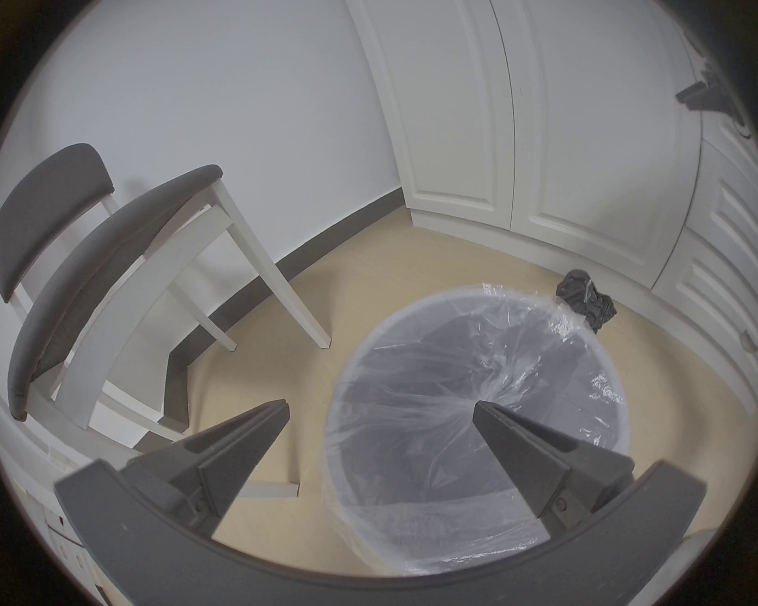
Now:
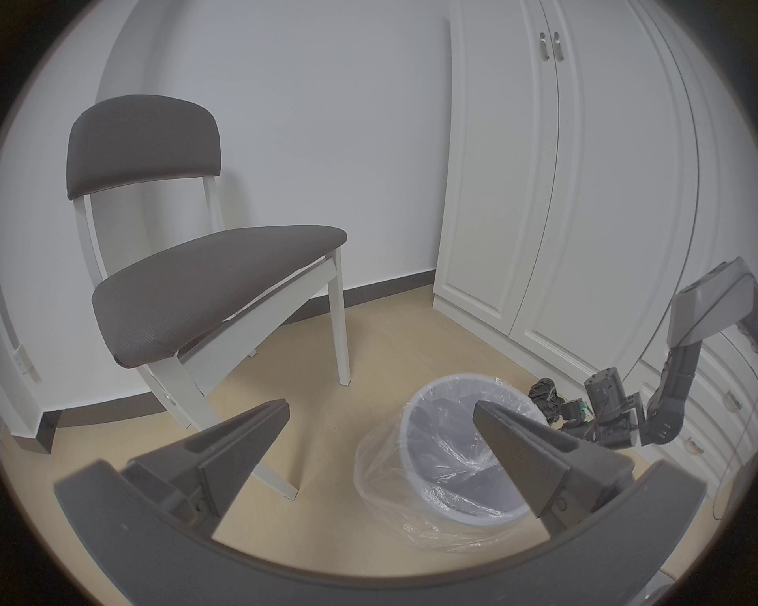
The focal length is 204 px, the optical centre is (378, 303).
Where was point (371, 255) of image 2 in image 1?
[320, 192]
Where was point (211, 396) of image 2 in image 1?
[208, 406]
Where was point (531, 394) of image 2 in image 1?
[560, 296]
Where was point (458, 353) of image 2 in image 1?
[454, 267]
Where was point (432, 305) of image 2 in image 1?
[412, 222]
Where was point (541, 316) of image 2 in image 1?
[544, 191]
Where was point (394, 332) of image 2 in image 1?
[373, 268]
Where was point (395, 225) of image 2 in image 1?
[335, 148]
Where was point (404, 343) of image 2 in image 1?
[386, 276]
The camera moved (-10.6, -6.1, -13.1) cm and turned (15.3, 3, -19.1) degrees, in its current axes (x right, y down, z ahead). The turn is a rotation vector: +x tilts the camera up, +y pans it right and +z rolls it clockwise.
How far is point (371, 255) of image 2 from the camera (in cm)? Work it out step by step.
Same point in image 1: (320, 192)
Lens distortion: too large to triangulate
Depth by eye ≈ 91.4 cm
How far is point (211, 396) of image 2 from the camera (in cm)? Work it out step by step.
Same point in image 1: (208, 406)
Lens distortion: too large to triangulate
Depth by eye ≈ 48.5 cm
